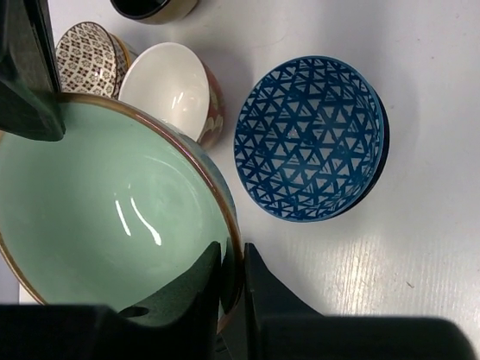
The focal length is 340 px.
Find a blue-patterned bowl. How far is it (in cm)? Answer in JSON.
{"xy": [310, 137], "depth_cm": 28.8}
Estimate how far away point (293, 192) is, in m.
0.28
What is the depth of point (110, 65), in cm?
34.5
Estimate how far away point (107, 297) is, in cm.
17.0
